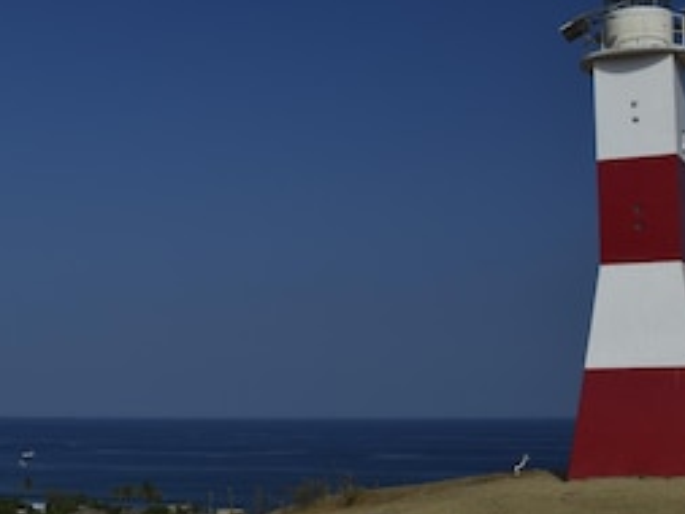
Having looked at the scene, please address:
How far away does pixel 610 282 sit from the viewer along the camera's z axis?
24.0 metres

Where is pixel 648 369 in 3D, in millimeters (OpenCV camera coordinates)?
(5275, 1946, 23594)

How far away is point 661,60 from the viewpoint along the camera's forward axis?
964 inches

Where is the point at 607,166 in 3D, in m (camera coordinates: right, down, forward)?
(4.73, -1.62, 24.39)

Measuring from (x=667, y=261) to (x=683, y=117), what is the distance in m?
3.11

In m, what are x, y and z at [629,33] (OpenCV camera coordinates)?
(5.22, -4.07, 24.89)

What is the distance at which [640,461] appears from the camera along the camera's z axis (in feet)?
77.2

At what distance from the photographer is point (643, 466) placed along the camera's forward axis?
2347cm

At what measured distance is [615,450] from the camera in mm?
23719

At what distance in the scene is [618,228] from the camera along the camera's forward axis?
79.0 feet

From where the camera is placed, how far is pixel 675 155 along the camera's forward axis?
24.2 meters

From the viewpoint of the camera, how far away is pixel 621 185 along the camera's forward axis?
24.2 m

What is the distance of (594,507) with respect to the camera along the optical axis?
19465 mm
